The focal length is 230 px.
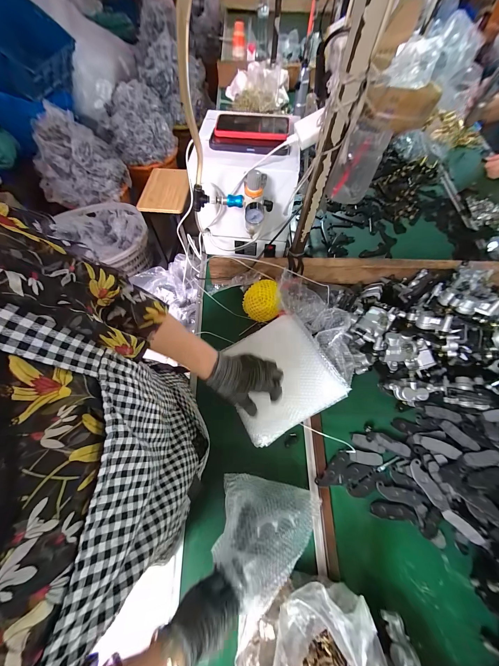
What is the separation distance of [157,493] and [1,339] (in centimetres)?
20.6

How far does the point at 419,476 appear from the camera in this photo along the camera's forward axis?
485 mm

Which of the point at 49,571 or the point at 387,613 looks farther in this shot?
the point at 387,613

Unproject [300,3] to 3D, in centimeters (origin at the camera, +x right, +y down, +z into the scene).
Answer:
(36.1, -232.5, 166.0)

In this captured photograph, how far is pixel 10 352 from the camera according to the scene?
148mm

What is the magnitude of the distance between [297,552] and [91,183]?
6.249ft

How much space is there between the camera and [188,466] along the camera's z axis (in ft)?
1.00

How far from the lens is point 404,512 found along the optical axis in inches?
18.53

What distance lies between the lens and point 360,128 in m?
0.37

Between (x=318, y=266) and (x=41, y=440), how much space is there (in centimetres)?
62.2

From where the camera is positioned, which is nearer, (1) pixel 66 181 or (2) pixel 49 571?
(2) pixel 49 571

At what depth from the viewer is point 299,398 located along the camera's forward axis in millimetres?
475

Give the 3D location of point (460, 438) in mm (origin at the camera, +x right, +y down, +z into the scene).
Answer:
(458, 227, 509)

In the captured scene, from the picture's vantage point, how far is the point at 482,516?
0.45m

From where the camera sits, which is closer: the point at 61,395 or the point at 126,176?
the point at 61,395

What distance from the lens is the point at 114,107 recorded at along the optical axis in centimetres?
147.8

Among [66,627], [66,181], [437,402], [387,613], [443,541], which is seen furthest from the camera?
[66,181]

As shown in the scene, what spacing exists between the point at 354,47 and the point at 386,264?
44.1 cm

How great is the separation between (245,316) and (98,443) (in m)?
0.49

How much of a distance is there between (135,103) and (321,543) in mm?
2229

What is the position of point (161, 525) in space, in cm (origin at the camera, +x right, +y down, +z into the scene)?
(-8.5, 18.5, 22.7)

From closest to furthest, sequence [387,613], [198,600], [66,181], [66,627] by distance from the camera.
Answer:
[66,627]
[198,600]
[387,613]
[66,181]

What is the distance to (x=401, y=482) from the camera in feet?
1.61
